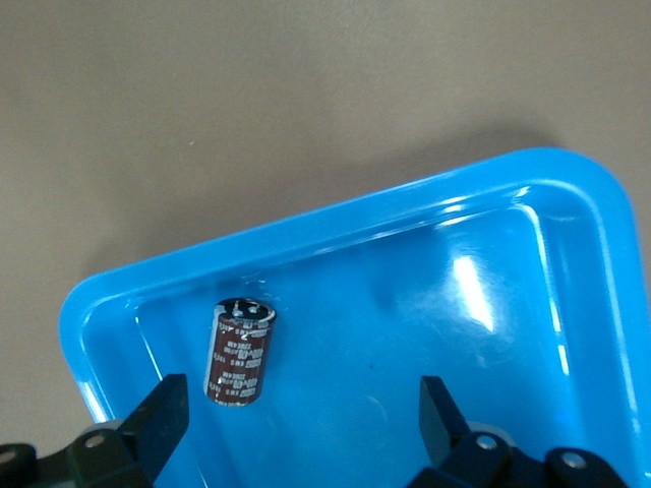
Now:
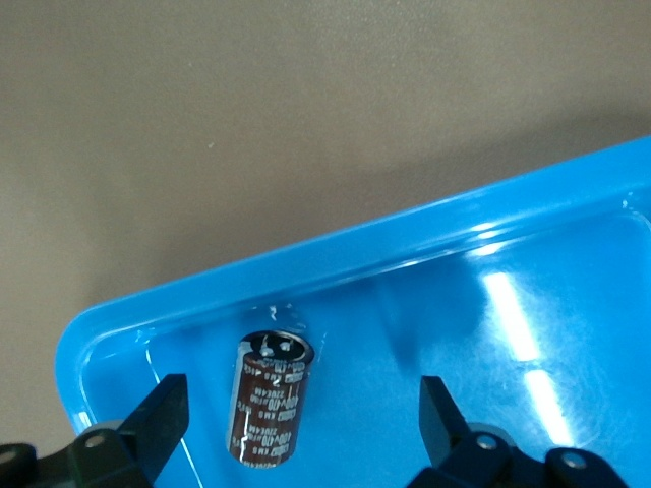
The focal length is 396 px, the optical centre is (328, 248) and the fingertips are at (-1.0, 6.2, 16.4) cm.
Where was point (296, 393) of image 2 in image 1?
[261, 346]
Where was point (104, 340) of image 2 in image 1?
[101, 304]
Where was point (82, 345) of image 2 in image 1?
[83, 309]
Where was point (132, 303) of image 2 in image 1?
[127, 273]
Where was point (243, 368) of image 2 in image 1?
[218, 325]
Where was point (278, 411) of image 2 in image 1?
[246, 360]
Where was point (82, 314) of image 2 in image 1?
[83, 283]
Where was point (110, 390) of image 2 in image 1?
[106, 347]
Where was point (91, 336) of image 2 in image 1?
[89, 302]
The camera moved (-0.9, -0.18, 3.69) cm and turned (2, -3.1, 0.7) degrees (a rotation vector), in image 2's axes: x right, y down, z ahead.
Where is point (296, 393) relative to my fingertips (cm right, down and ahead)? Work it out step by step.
Match in image 1: (261, 346)
Lens distortion: small
With the camera's turn undone = (261, 346) rotated by (-2, 3.1, -0.7) degrees = (284, 361)
Shift in y = 361 - 393 = -32 px
Pixels from centre = 361 - 248 = 113 px
Depth = (focal length · move down - pixels from centre · move ahead) / shift = (396 · (-0.18) - 113 · 3.69) / (-32) = (-71.28 - 416.97) / (-32) = -488.25 / (-32) = 15.3 cm
Right of the camera = (x - centre x) · depth / focal length = (296 - 328) · 15.3 / 396 = -1.2 cm
Down from the camera = (y - centre y) · depth / focal length = (393 - 248) · 15.3 / 396 = 5.6 cm
Offset = (right, down, depth) - fingertips = (-1.2, 5.6, 15.3) - (-1.0, 6.2, 16.4) = (-0.2, -0.6, -1.1) cm
Between the fingers? yes
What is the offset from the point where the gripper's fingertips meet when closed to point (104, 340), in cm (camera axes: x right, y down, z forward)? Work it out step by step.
Match in image 1: (101, 304)
Lens distortion: small
With the camera's turn undone = (101, 304) rotated by (-2, 3.1, -0.7) degrees = (128, 319)
Shift in x = 128 - 104 = 24 px
Pixels from centre = 128 - 328 = -200 px
Depth = (focal length · move right - pixels from centre · move ahead) / shift = (396 · (-0.9) - (-200) · 3.69) / 24 = (-356.4 - (-738)) / 24 = 381.6 / 24 = 15.9 cm
Right of the camera = (x - centre x) · depth / focal length = (104 - 328) · 15.9 / 396 = -9.0 cm
Down from the camera = (y - centre y) · depth / focal length = (340 - 248) · 15.9 / 396 = 3.7 cm
Offset = (right, down, depth) - fingertips = (-9.0, 3.7, 15.9) - (-1.0, 6.2, 16.4) = (-8.0, -2.5, -0.5) cm
Between the fingers? no
